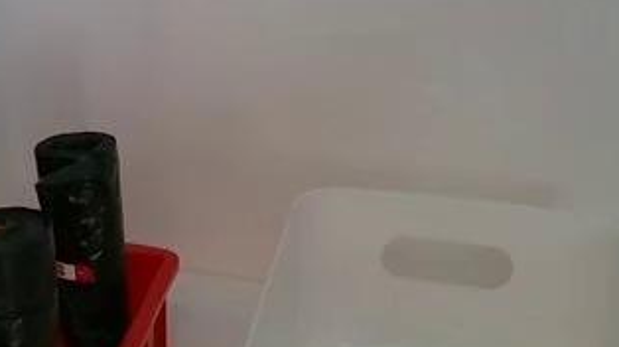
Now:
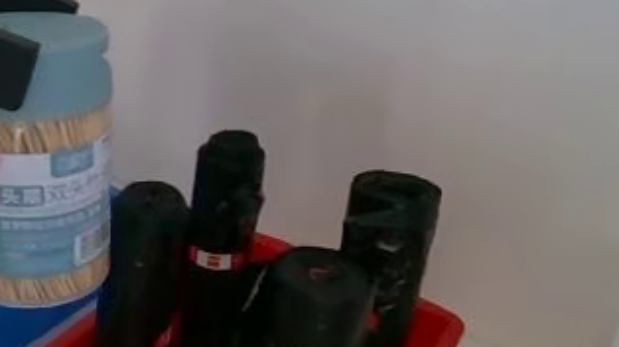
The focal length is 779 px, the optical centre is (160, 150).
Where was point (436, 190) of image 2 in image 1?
[110, 138]
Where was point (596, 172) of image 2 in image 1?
[257, 98]
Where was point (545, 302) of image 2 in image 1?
[251, 223]
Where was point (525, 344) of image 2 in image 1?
[246, 264]
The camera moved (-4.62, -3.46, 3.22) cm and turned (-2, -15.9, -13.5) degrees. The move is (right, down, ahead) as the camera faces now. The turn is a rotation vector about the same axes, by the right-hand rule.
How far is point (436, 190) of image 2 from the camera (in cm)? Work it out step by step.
In image 1: (110, 138)
Lens distortion: small
With the camera's turn undone = (110, 138) rotated by (2, 15.9, 13.5) degrees = (334, 125)
Disparity in x = 334 - 436 = -102 px
Pixels from centre = 334 - 160 = 174 px
Depth = (focal length · move right - pixels from centre · move ahead) / disparity = (779 · (-4.62) - 174 · 3.22) / (-102) = (-3598.98 - 560.28) / (-102) = -4159.26 / (-102) = 40.8 cm
